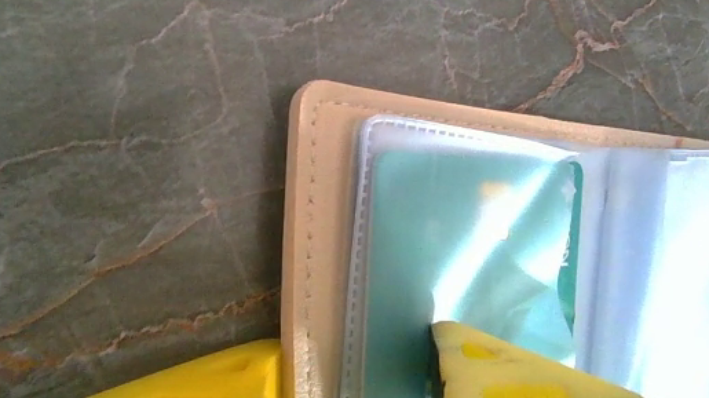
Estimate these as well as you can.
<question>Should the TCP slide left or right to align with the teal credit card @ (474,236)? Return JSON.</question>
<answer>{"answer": "right"}</answer>
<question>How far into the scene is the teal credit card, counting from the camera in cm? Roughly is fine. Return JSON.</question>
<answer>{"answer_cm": 10}</answer>
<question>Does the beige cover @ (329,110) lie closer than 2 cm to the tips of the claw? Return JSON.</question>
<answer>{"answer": false}</answer>
